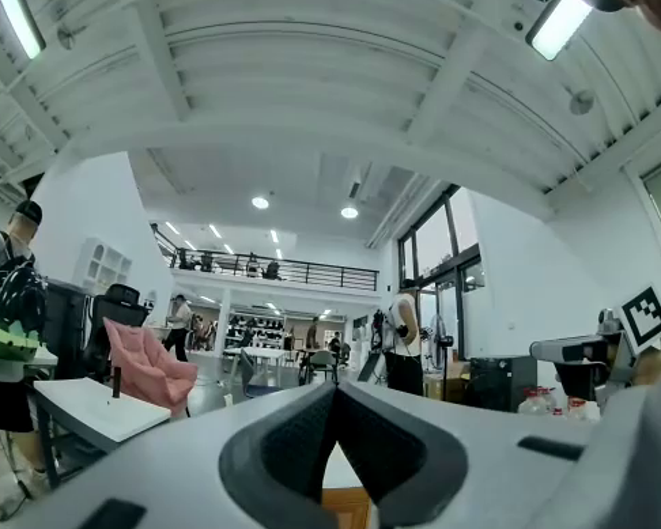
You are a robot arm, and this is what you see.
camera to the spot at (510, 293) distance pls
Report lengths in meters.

Approximately 2.222 meters

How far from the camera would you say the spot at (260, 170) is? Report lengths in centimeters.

Approximately 588.8 centimeters

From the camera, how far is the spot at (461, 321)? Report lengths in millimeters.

Approximately 3442 millimeters

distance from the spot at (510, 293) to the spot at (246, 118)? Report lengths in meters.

Approximately 3.479 meters

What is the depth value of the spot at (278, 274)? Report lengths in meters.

Approximately 7.132 meters

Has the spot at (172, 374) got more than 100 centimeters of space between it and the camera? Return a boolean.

True

